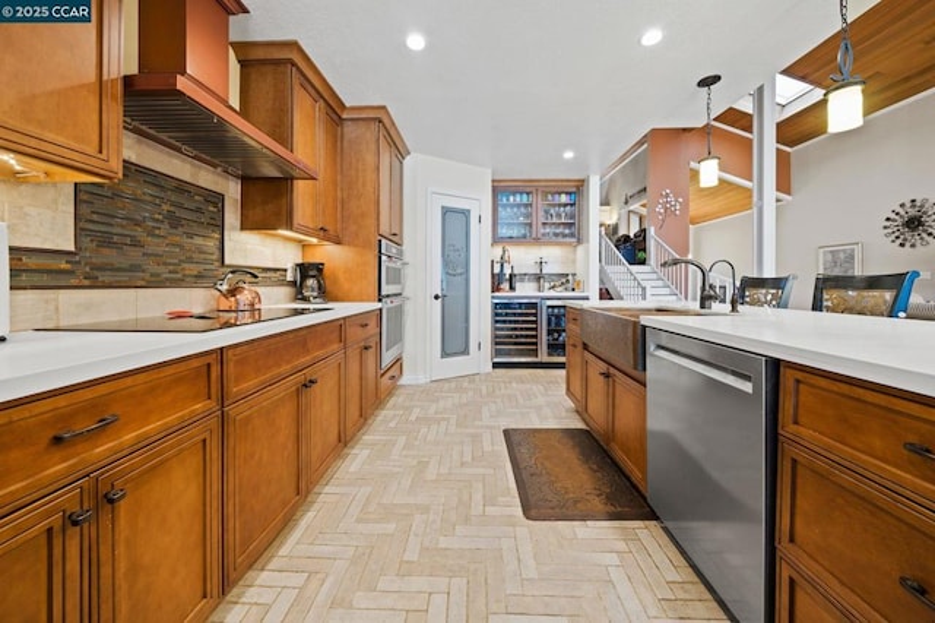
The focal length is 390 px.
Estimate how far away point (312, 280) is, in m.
3.072
